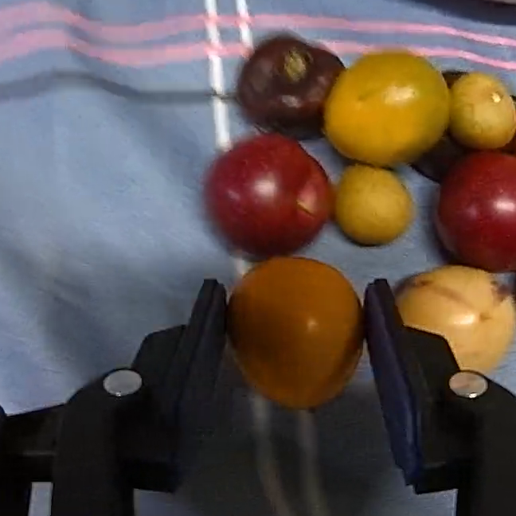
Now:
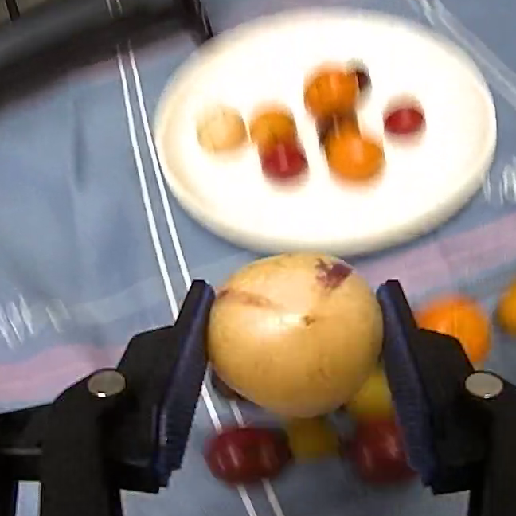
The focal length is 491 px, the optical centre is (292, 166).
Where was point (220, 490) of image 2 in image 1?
[206, 258]
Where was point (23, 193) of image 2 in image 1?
out of view
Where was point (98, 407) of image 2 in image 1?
on the gripper
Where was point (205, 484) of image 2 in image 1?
[185, 242]
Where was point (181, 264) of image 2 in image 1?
out of view
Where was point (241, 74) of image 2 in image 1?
out of view
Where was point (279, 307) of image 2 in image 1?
moved
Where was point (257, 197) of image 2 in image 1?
out of view
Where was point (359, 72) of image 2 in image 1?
out of view
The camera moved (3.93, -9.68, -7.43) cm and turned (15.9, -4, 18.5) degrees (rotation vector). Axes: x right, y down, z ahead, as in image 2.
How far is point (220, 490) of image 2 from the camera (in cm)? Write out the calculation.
Match in image 1: (206, 258)
Lens distortion: too large to triangulate
Estimated depth: about 22.1 cm
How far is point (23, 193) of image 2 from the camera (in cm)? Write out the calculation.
Match in image 1: out of view, so can't triangulate
Estimated depth: about 37.7 cm
